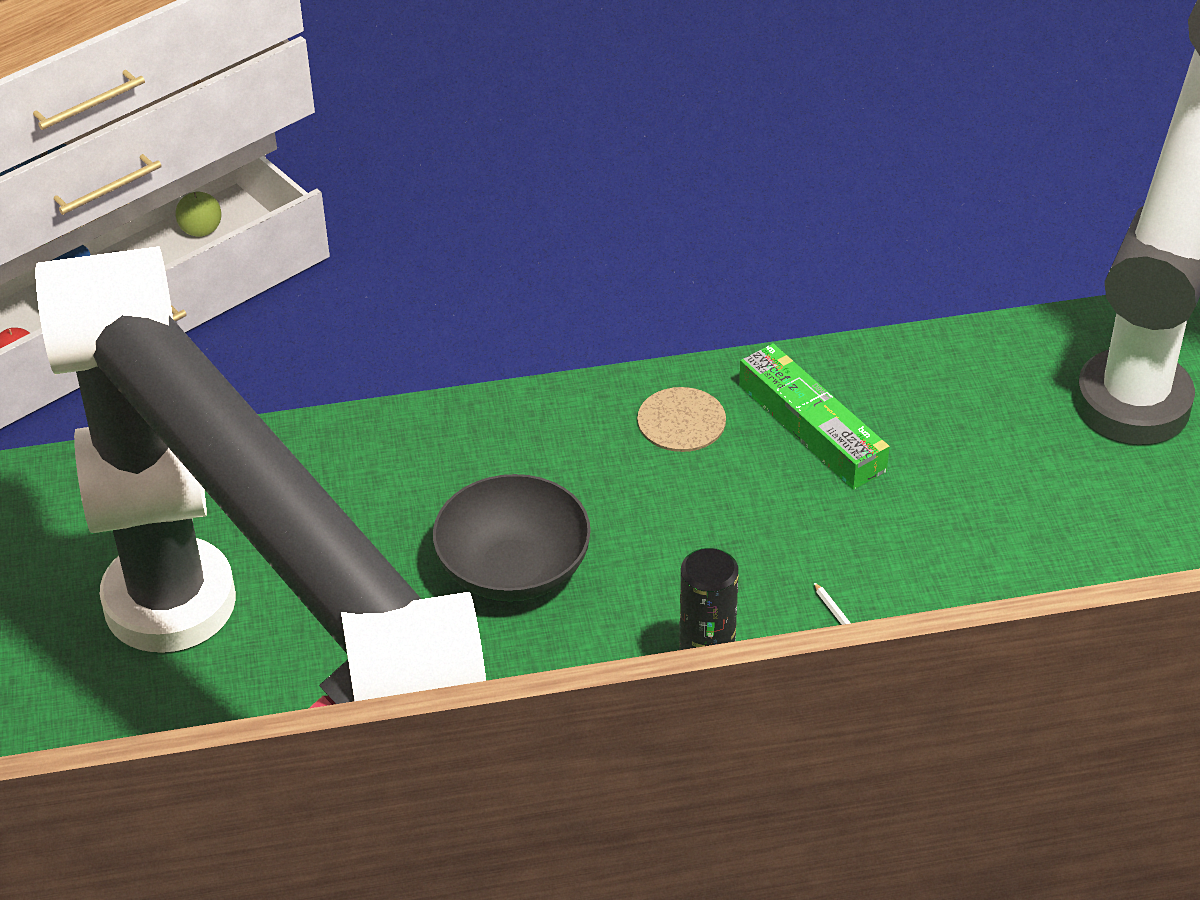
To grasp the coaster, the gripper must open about 9 cm.
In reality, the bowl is 15 cm wide.
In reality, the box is 6 cm wide.
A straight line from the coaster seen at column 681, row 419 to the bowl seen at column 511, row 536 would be 24 cm long.
